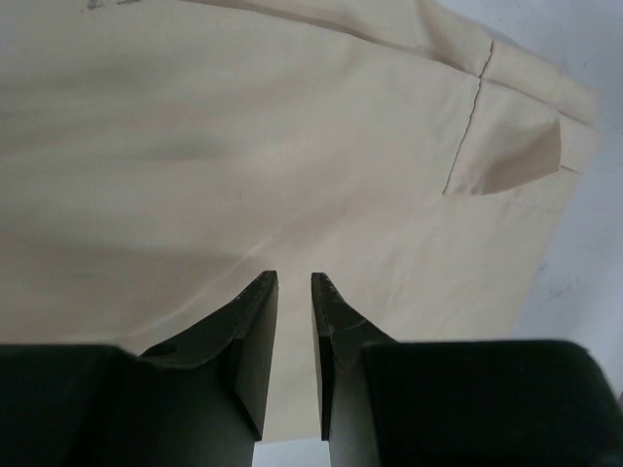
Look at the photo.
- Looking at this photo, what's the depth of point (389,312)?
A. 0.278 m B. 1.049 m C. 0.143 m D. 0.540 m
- A
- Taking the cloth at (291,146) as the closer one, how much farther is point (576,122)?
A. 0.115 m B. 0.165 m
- A
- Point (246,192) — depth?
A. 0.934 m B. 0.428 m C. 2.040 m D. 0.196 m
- D
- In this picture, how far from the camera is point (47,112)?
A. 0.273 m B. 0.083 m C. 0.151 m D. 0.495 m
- C
